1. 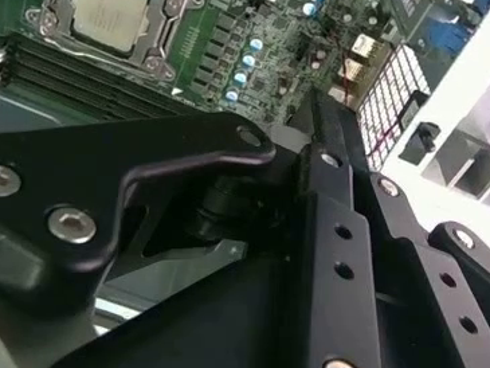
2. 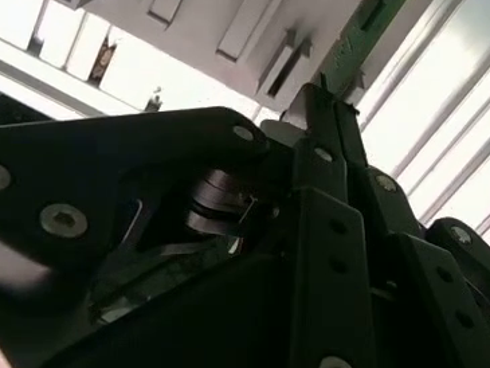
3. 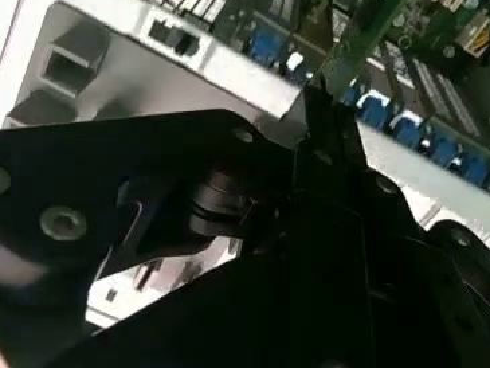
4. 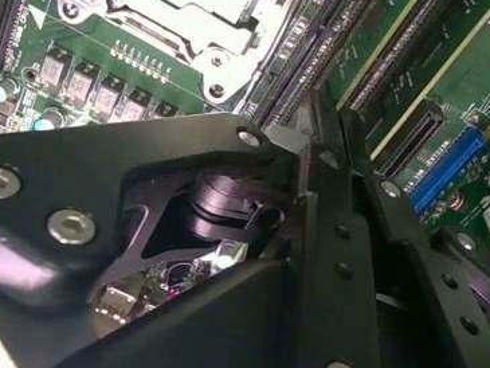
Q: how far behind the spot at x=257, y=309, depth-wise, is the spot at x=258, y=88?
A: 10.6 cm
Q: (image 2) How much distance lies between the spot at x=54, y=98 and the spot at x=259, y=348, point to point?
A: 31.6 cm
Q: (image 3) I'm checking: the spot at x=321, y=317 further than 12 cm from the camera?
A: no
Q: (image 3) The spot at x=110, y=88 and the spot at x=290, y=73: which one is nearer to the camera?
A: the spot at x=290, y=73
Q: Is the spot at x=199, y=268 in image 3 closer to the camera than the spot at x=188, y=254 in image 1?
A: no
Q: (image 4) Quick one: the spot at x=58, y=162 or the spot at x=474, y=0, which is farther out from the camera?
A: the spot at x=474, y=0
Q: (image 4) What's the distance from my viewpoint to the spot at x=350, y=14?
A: 16.6 cm
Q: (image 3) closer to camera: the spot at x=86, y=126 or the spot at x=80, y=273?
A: the spot at x=80, y=273
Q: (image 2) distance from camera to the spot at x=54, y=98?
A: 35.3 cm
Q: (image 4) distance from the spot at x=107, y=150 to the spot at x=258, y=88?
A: 10.2 cm
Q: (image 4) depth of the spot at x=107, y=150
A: 9.3 cm
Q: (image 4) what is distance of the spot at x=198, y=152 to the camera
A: 10.4 cm
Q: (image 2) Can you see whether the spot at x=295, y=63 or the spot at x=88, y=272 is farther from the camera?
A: the spot at x=295, y=63
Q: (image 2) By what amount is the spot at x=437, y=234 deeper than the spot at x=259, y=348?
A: 4.6 cm
